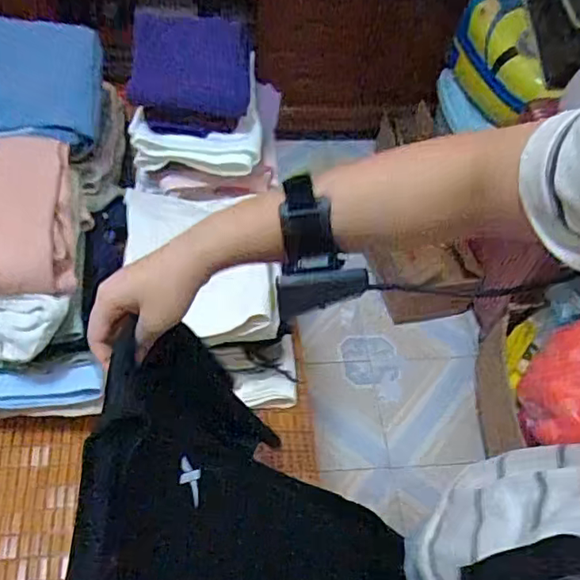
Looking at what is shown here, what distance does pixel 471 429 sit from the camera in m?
1.455

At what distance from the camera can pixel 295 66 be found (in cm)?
212.6

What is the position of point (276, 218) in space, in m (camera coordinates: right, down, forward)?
(-0.011, -0.048, 0.428)

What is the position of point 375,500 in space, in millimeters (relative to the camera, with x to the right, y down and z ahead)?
(201, 496, 1300)

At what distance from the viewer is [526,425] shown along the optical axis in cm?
121.0

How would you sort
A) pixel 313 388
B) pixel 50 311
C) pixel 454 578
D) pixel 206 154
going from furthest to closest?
pixel 313 388, pixel 206 154, pixel 50 311, pixel 454 578

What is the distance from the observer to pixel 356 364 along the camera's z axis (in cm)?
154.6

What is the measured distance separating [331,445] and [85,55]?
96.4 centimetres

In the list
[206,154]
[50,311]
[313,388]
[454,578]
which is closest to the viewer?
[454,578]

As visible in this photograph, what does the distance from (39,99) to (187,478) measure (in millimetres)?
710

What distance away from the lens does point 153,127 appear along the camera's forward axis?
3.140ft

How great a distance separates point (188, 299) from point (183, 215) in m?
0.456

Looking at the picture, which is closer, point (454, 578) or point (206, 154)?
point (454, 578)

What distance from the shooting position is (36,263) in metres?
0.690

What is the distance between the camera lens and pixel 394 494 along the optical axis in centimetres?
131.6

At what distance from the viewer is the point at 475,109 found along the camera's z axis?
1.628 meters

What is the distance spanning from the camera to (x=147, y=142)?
94.9cm

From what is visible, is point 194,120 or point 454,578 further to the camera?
point 194,120

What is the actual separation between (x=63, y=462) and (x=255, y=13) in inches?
61.10

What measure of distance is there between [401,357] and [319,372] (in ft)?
0.781

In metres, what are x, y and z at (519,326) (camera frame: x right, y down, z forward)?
(0.525, 0.094, 1.354)

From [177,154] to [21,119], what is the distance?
238 millimetres

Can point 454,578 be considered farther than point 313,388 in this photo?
No
